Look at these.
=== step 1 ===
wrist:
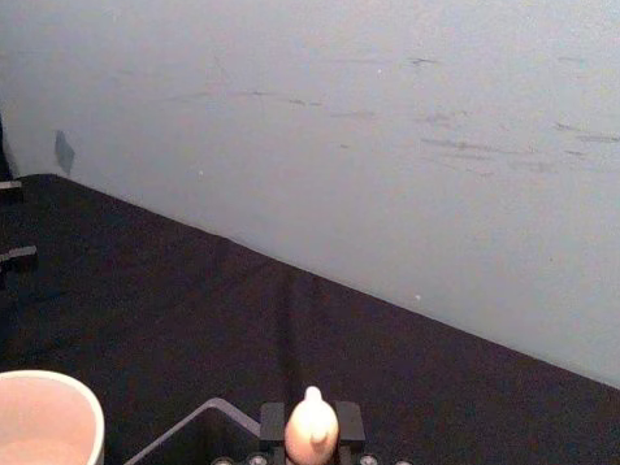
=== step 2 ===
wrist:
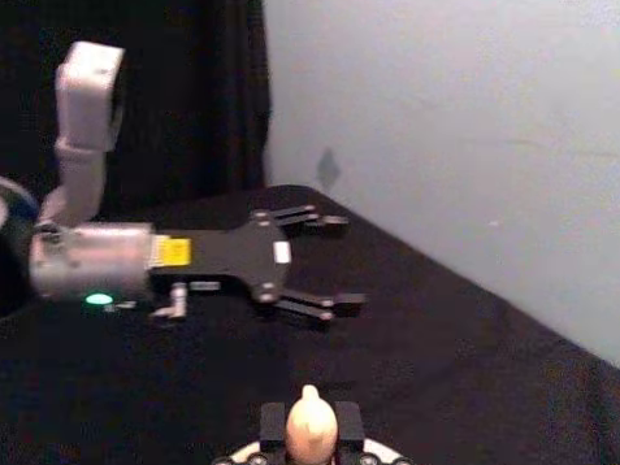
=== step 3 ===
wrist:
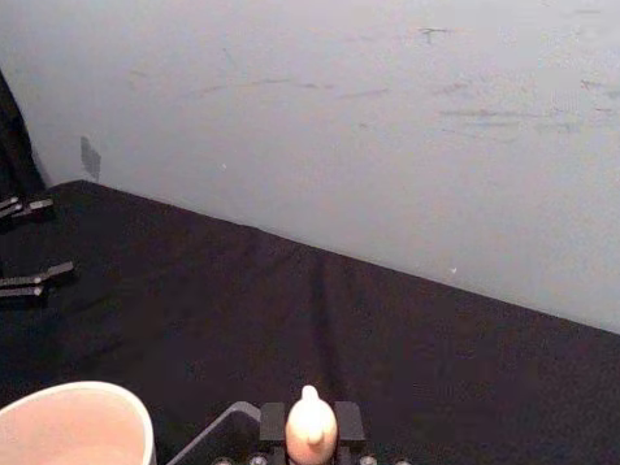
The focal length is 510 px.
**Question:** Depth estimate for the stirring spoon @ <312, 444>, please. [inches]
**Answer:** 5.6

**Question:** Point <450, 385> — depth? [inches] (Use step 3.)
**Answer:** 14.6

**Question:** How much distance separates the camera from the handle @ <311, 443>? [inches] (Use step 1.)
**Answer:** 5.6

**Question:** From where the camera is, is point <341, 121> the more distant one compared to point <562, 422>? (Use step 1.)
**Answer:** Yes.

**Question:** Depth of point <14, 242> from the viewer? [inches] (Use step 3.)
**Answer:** 27.7

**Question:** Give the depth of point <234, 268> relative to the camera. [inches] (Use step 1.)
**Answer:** 21.5

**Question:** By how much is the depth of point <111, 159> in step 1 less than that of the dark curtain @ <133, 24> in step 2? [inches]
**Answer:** 5.0

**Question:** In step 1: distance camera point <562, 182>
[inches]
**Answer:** 14.3

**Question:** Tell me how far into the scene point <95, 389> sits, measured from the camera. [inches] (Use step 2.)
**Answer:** 16.5

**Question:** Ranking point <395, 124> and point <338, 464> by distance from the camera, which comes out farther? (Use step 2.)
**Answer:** point <395, 124>

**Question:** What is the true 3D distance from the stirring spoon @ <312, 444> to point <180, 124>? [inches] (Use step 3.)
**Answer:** 21.5

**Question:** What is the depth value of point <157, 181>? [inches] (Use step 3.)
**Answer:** 28.5

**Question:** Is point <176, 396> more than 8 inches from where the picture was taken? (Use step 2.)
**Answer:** Yes.

